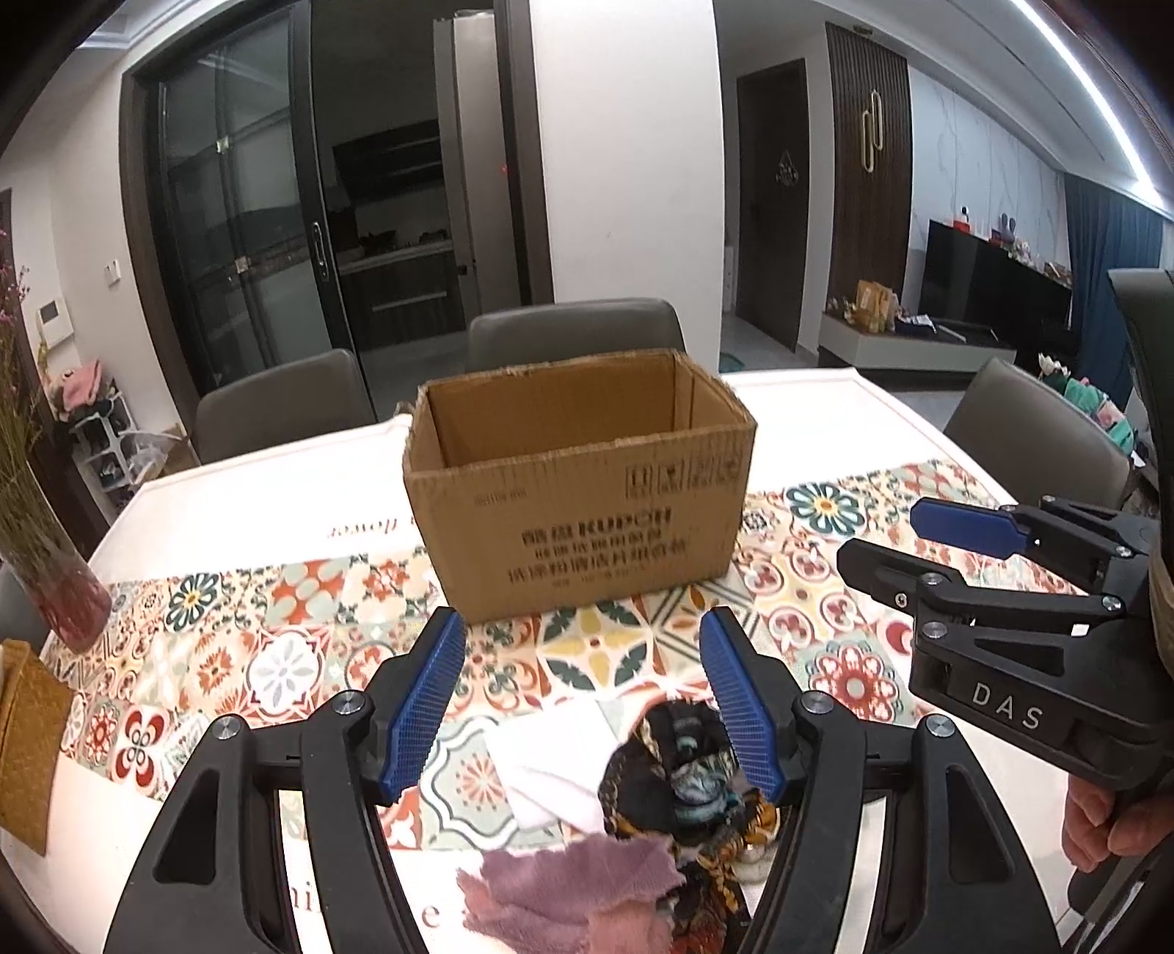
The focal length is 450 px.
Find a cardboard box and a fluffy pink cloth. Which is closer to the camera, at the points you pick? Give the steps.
Cardboard box: pixel (580, 481), depth ~ 27.6 cm
Fluffy pink cloth: pixel (621, 886), depth ~ 15.3 cm
Comparison: 15.3 < 27.6
Answer: fluffy pink cloth
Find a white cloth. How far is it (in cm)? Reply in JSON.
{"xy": [548, 756], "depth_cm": 25.6}
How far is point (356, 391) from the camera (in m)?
0.662
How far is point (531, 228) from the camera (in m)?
1.199
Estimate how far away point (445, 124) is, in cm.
110.4
